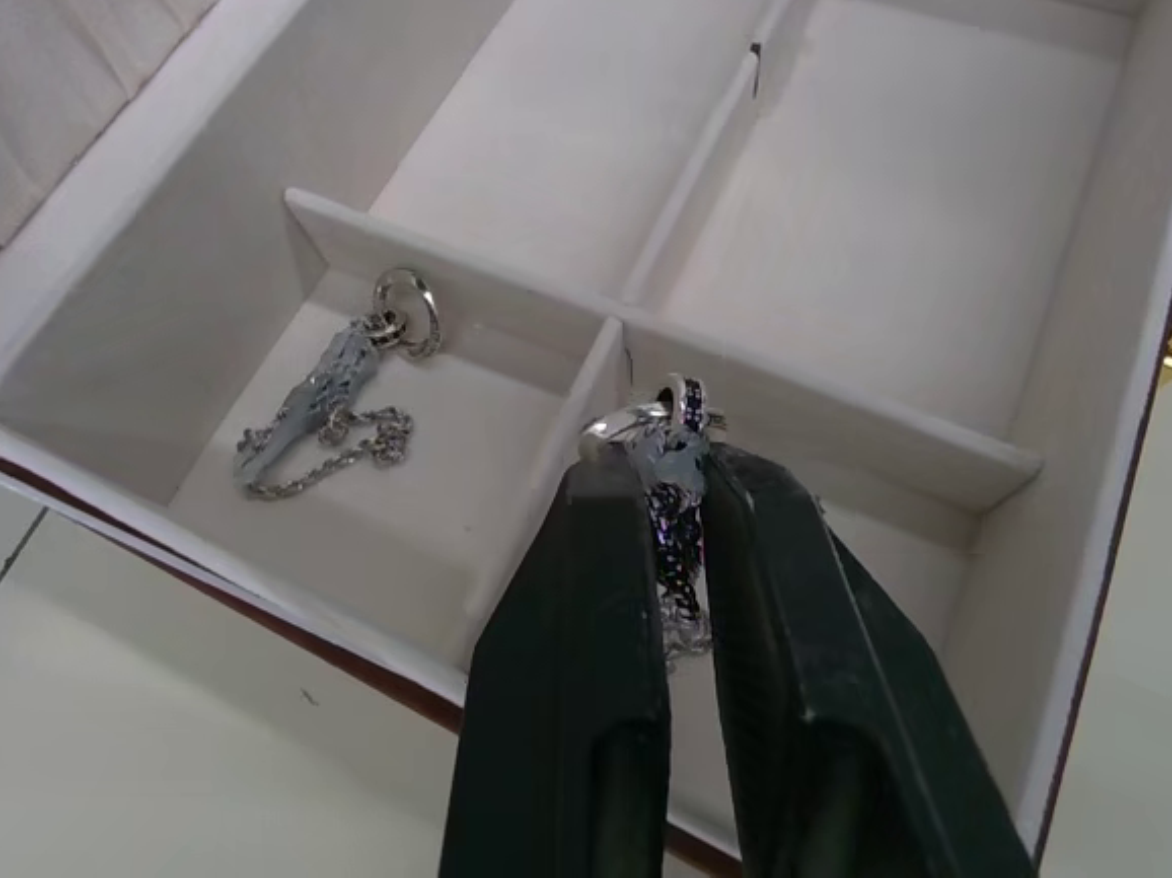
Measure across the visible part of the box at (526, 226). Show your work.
Real size ~ 18.9 cm
Endpoints: (115, 126), (1153, 380)
Size in the image = sqrt((1153 - 115)**2 + (380 - 126)**2) = 1069 px
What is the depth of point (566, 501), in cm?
8.1
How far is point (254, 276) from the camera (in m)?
0.171
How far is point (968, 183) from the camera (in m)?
0.193
